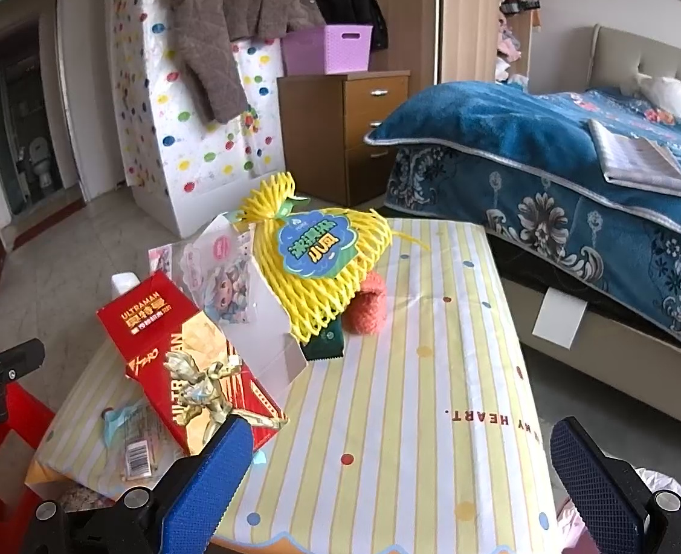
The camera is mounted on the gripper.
Let me know whether point (x=492, y=51) is farther from the camera than 100 in. (yes/no) -> no
Let me know whether point (x=463, y=260) is farther from the camera than 40 in. (yes/no) -> no
Let me know whether point (x=467, y=300) is farther from the camera than 10 in. (yes/no) -> yes
Let me know whether point (x=298, y=350) is farther from the camera than 19 in. (yes/no) -> no
Let me know whether point (x=258, y=21) is farther from the camera than 20 in. (yes/no) -> yes
Let me know whether point (x=472, y=221) is farther from the camera than 20 in. (yes/no) -> yes
So how far is point (x=492, y=51) from point (x=298, y=350), in inches? Tell me briefly. -> About 81.2 in apart.
does the camera sit more than 170 in from point (x=133, y=233)
(yes/no) -> no
